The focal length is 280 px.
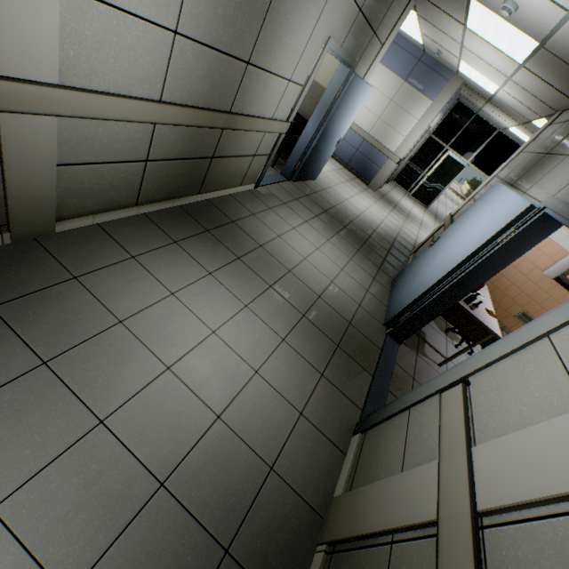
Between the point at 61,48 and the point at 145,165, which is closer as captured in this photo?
the point at 61,48

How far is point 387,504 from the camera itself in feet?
5.01

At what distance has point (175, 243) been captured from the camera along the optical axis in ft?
9.69

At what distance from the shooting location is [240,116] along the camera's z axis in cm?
312

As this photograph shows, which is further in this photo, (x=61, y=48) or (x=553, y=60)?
(x=553, y=60)

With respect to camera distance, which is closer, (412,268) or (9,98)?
(9,98)

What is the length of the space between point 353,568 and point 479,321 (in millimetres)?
2998

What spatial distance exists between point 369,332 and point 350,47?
4.04 meters

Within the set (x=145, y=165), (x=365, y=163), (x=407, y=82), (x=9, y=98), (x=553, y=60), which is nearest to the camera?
(x=9, y=98)

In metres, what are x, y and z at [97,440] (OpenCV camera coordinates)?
(-1.05, 0.87, 1.59)

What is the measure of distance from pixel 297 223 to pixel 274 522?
385 cm

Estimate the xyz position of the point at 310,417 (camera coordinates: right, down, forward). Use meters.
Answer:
(0.22, 1.11, 2.38)

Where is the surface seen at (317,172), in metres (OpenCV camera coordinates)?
(0.75, -2.52, 6.42)

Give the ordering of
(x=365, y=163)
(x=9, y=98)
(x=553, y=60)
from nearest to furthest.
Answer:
(x=9, y=98)
(x=553, y=60)
(x=365, y=163)

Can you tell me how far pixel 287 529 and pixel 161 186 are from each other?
3.11 metres

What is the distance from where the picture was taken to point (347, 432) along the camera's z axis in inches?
96.7

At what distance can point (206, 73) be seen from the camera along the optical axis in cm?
245

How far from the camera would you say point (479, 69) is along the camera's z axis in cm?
550

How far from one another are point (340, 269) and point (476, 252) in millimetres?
1787

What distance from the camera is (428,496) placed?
135 cm

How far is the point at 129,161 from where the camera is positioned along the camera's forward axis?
8.02 feet

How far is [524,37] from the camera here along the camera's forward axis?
3.36 metres

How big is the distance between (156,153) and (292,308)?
79.6 inches
